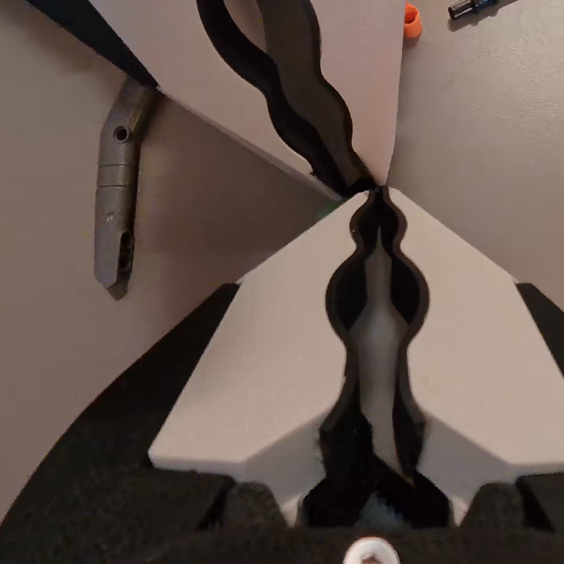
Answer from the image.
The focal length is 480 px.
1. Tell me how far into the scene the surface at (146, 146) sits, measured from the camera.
198 millimetres from the camera.
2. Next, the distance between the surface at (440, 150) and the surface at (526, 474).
Around 115 millimetres, point to point.
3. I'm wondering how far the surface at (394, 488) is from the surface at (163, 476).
About 102 millimetres apart.
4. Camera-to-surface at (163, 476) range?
It's roughly 69 millimetres from the lens.
